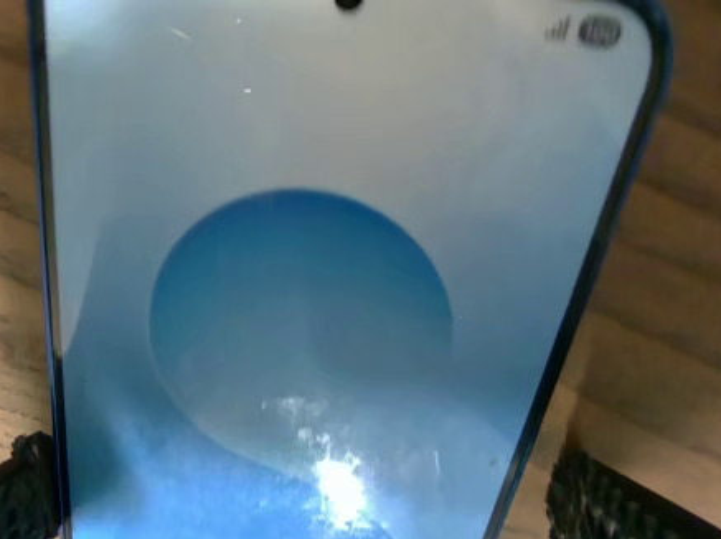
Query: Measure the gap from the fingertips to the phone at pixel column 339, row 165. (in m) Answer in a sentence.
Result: The Euclidean distance from the gripper fingertips to the phone at pixel column 339, row 165 is 0.056 meters.
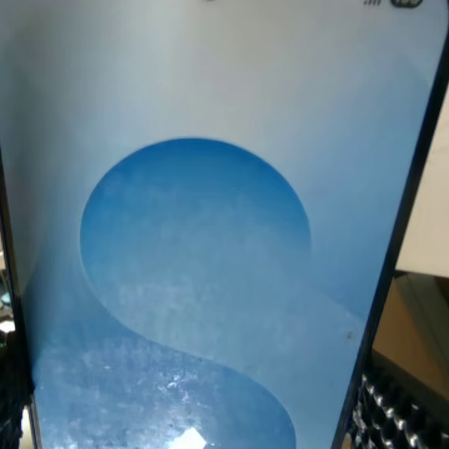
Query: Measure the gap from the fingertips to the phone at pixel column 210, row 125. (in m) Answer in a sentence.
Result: The Euclidean distance from the gripper fingertips to the phone at pixel column 210, row 125 is 0.058 meters.
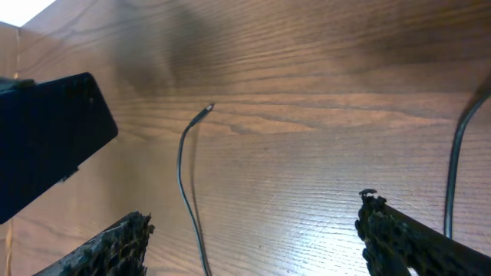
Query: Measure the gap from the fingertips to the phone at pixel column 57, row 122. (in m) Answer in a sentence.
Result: The Euclidean distance from the gripper fingertips to the phone at pixel column 57, row 122 is 0.199 meters.
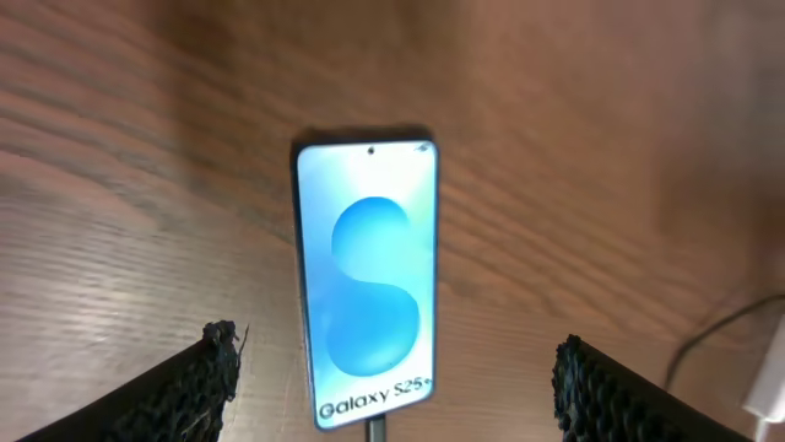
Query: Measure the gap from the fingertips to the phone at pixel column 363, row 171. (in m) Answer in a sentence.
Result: The Euclidean distance from the gripper fingertips to the phone at pixel column 363, row 171 is 0.115 meters.
